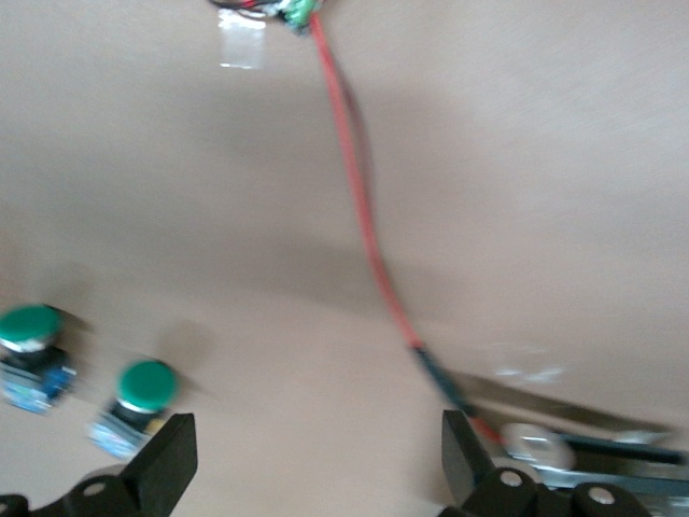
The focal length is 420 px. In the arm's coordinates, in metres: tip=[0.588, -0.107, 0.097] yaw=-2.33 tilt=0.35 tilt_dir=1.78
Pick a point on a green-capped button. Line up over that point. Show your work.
Green-capped button: pixel (149, 381)
Spot straight below the gripper: (365, 301)
Offset right in the picture ≈ -0.154 m
Offset up in the picture ≈ -0.067 m
Picture right, in the arm's axes = (cos(yaw), sin(yaw)) = (cos(-2.33), sin(-2.33)) = (-0.688, -0.725)
Picture up, in the arm's axes = (-sin(yaw), cos(yaw)) = (0.725, -0.688)
Move = offset right × picture right + offset up × picture up = -0.154 × (-0.688, -0.725) + (-0.067) × (0.725, -0.688) = (0.057, 0.158) m
Goal = tip + move = (0.588, -0.107) + (0.057, 0.158) = (0.645, 0.051) m
Length of the move = √(0.057² + 0.158²) = 0.168 m
Lined up already (within 0.02 m)? 0.168 ≥ 0.02, so no
